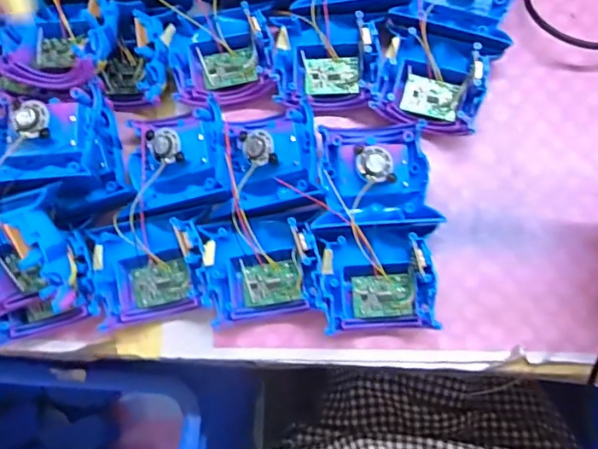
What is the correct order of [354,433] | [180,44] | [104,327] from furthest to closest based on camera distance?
1. [354,433]
2. [180,44]
3. [104,327]

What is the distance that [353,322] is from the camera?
0.378 meters

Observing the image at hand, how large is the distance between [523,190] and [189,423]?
0.372 m

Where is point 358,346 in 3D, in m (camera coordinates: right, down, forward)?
(0.046, 0.093, 0.396)

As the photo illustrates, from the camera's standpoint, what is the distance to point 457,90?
39.9 centimetres

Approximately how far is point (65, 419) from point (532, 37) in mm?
773

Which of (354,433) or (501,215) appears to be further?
(354,433)

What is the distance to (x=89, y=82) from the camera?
0.383m

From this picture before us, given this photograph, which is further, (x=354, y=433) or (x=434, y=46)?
(x=354, y=433)

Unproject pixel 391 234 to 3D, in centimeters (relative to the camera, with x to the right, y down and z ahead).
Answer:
(7.1, 0.8, 39.4)

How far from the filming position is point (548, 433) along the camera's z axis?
0.543 m

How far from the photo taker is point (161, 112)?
17.79 inches

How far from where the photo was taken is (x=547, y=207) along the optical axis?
0.401 metres

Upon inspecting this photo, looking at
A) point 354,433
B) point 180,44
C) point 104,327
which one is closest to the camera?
point 104,327

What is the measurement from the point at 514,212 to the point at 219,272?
0.236 metres

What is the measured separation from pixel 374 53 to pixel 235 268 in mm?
197

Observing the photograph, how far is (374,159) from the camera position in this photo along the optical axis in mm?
379

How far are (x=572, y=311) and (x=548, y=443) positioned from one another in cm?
21.2

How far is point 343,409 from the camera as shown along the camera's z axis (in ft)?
1.802

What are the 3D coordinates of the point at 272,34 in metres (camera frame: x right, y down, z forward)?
(-0.021, -0.155, 0.427)

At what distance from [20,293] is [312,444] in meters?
0.327

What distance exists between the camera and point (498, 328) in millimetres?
391

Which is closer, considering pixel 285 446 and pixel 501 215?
pixel 501 215
